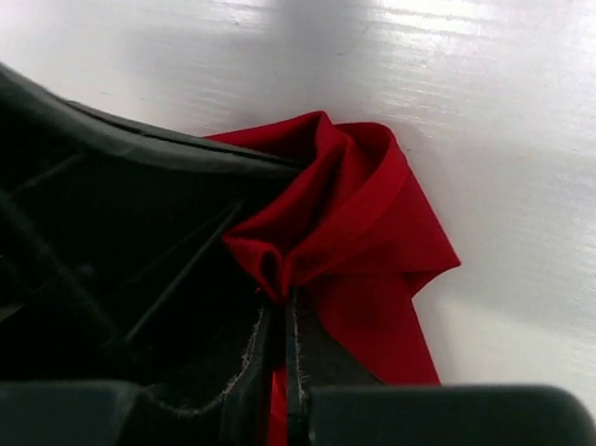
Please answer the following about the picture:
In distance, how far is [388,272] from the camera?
0.15 metres

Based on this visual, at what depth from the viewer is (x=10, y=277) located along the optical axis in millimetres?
74

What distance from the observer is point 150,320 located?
10.6 centimetres

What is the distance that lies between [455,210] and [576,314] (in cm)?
4.8

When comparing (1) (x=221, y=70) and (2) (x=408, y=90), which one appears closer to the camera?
(2) (x=408, y=90)

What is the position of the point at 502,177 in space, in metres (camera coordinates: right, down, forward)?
(0.059, -0.013, 0.139)

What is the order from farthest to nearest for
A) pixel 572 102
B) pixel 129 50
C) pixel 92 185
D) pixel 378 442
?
pixel 129 50 → pixel 572 102 → pixel 92 185 → pixel 378 442

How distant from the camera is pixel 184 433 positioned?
4.4 cm

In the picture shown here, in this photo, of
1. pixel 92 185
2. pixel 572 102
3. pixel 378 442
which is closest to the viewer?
pixel 378 442

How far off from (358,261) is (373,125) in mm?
40

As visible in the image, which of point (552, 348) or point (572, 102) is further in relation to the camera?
point (552, 348)

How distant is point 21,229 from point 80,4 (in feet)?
0.47

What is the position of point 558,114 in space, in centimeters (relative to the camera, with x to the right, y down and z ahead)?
(6.9, -2.9, 12.7)

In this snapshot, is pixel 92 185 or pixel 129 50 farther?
pixel 129 50

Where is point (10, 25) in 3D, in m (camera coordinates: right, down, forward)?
(-0.120, -0.082, 0.202)

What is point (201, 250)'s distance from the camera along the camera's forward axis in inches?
4.68

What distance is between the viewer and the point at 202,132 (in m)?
0.18

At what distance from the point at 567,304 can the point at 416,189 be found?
58mm

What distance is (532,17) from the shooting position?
12.2 cm

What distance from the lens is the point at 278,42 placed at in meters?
0.15

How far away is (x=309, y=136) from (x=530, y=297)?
0.276 feet

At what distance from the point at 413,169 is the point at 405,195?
0.02m

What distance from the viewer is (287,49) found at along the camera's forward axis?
0.15m
